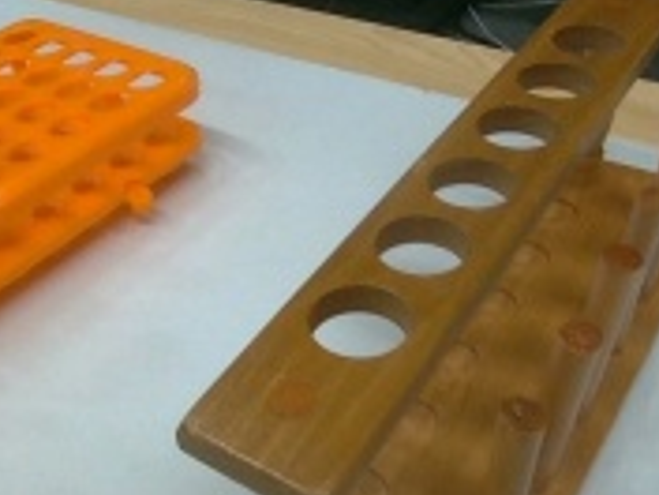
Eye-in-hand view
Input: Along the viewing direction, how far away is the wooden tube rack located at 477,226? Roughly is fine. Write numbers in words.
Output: Two hundred five millimetres
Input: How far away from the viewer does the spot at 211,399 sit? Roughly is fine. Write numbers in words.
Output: One hundred sixty-three millimetres
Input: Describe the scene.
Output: A brown wooden rack with a row of large holes stands on a white surface, filling much of the right side. An orange rack with many smaller holes is partly in view at the left. Light wood shows behind the white surface, with a dark area beyond it.
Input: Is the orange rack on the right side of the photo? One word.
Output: No
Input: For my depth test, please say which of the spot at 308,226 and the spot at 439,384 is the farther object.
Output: The spot at 308,226
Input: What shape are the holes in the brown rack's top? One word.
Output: Round
